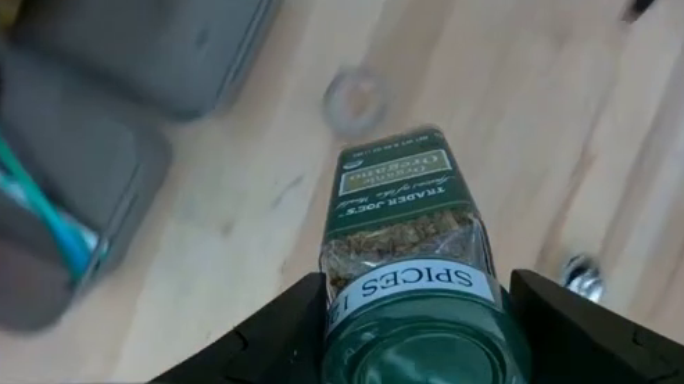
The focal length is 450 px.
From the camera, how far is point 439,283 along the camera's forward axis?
84 mm

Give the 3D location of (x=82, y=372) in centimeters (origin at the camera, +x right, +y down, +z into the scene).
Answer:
(-19.7, 13.8, 35.0)

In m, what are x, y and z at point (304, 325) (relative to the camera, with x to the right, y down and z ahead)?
(-0.006, 0.024, 0.079)

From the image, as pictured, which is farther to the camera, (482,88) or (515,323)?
(482,88)

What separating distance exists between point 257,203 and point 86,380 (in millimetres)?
191

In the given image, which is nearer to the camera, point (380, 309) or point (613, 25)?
point (380, 309)

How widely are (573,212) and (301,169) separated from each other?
21.9cm

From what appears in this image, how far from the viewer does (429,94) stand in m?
0.333

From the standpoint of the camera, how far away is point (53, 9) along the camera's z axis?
316mm

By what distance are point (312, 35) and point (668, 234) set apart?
329 millimetres

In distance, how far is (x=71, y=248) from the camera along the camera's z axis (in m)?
0.336

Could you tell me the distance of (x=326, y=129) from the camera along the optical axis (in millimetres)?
333

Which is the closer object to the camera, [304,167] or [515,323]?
[515,323]

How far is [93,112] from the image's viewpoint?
0.326 meters

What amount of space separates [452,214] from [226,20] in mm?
270

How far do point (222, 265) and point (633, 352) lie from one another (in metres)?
0.313

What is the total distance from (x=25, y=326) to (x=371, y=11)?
331 millimetres

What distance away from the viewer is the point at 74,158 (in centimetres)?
32.9

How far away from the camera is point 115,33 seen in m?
0.319

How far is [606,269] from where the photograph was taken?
35.6 cm

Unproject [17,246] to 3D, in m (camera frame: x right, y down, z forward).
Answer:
(-0.230, 0.039, 0.333)
